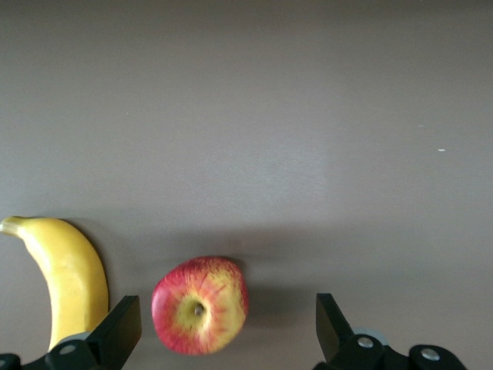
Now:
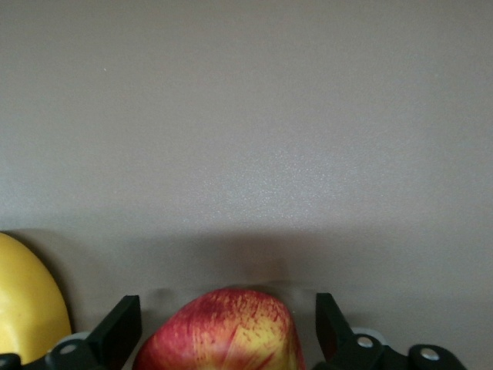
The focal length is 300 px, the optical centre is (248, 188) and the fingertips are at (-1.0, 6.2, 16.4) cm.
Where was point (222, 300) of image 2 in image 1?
[201, 261]
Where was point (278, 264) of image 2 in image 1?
[236, 243]
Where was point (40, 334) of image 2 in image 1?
[93, 281]
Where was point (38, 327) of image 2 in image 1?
[92, 276]
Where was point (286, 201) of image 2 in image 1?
[243, 204]
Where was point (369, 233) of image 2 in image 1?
[293, 225]
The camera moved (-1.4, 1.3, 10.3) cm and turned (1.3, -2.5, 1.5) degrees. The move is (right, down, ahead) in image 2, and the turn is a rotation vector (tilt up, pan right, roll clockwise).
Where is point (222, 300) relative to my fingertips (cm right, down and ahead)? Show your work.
Match in image 1: (201, 261)
Lens distortion: small
With the camera's turn undone = (201, 261) rotated by (-1.3, 2.5, -1.5) degrees = (216, 269)
Parallax in y = 269 - 300 = -31 px
Pixels from centre = 269 - 188 = 81 px
Depth = (focal length * move down - pixels from centre * move ahead) / parallax = (300 * 1.3 - 81 * 10.3) / (-31) = (390 - 834.3) / (-31) = -444.3 / (-31) = 14.3 cm
Right of the camera = (x - centre x) * depth / focal length = (222 - 248) * 14.3 / 300 = -1.2 cm
Down from the camera = (y - centre y) * depth / focal length = (300 - 188) * 14.3 / 300 = 5.3 cm
Offset = (right, down, depth) - fingertips = (-1.2, 5.3, 14.3) - (-1.0, 6.2, 16.4) = (-0.2, -0.9, -2.1) cm
Between the fingers? maybe
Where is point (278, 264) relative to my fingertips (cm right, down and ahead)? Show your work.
Match in image 1: (236, 243)
Lens distortion: small
With the camera's turn undone = (236, 243) rotated by (-1.3, 2.5, -1.5) degrees = (251, 250)
Parallax in x = 251 - 278 = -27 px
Pixels from centre = 251 - 248 = 3 px
Depth = (focal length * move right - pixels from centre * move ahead) / parallax = (300 * (-1.4) - 3 * 10.3) / (-27) = (-420 - 30.9) / (-27) = -450.9 / (-27) = 16.7 cm
Right of the camera = (x - centre x) * depth / focal length = (278 - 248) * 16.7 / 300 = 1.7 cm
Down from the camera = (y - centre y) * depth / focal length = (264 - 188) * 16.7 / 300 = 4.2 cm
Offset = (right, down, depth) - fingertips = (1.7, 4.2, 16.7) - (-1.0, 6.2, 16.4) = (2.7, -2.0, 0.3) cm
Between the fingers? no
